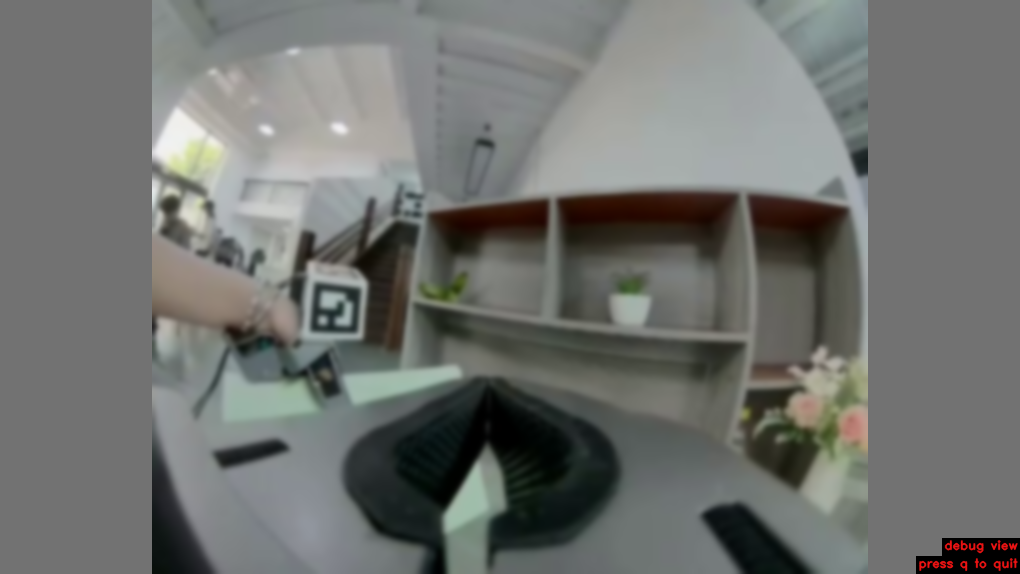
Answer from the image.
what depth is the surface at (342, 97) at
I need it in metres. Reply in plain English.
I'd say 2.39 metres.
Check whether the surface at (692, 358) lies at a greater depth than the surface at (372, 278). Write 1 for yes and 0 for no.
0
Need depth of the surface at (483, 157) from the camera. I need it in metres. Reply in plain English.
It's 2.10 metres away.
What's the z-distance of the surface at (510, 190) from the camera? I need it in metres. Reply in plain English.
Looks like 3.09 metres.
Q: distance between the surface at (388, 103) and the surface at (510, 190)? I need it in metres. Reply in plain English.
~2.59 metres
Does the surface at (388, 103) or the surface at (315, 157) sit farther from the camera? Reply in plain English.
The surface at (315, 157) is the more distant one.
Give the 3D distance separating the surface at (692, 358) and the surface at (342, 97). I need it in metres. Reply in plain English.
Roughly 4.91 metres in a straight line.
